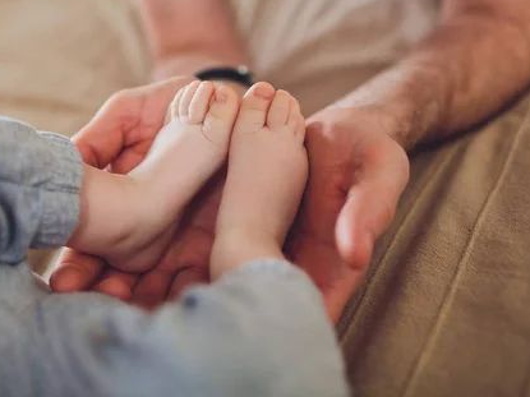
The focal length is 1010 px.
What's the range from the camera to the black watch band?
about 75.0 centimeters
